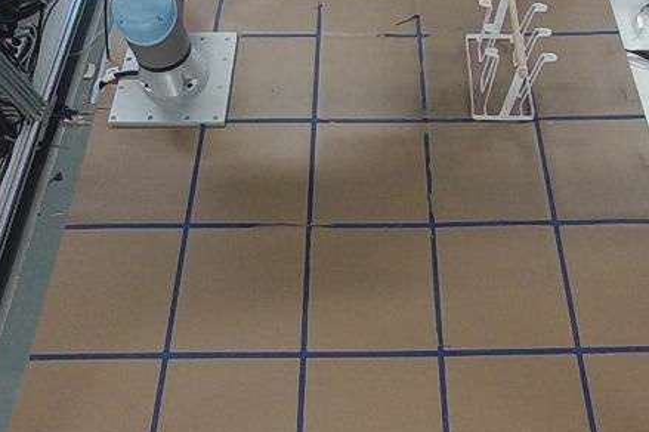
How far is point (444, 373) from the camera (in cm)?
92.9
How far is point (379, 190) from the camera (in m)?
1.101
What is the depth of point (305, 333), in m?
0.963
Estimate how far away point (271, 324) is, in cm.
97.1
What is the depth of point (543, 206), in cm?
107.6
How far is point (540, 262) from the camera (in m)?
1.023
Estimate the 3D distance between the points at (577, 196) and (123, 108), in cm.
96.7
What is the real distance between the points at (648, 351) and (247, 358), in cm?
69.0
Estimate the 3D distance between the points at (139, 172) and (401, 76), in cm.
59.6
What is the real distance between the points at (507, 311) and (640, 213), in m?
0.338
